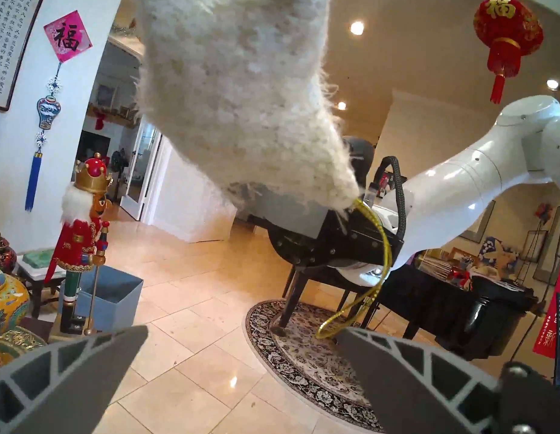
1. Is point [459, 276] nearer to the camera than point [132, 205], or the other way round?
point [459, 276]
2. What depth would a depth sensor at the camera report for point [247, 342]? Round it. Write numbers in words.
two hundred four centimetres
3. Depth check: which is nearer the camera, point [346, 101] or point [185, 397]?
point [185, 397]
4. Guess how far point [487, 228] is from the lens. Round it. Write numbers in words.
three hundred thirty-two centimetres
5. Please report the distance between the lens and point [428, 112]. Round it. Write numbers in words.
three hundred fifty-two centimetres
